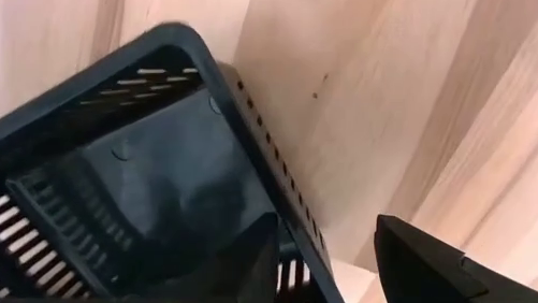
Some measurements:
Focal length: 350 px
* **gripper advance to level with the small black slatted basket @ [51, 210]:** 52 mm
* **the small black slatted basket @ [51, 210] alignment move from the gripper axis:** left: 130 mm, down: 23 mm
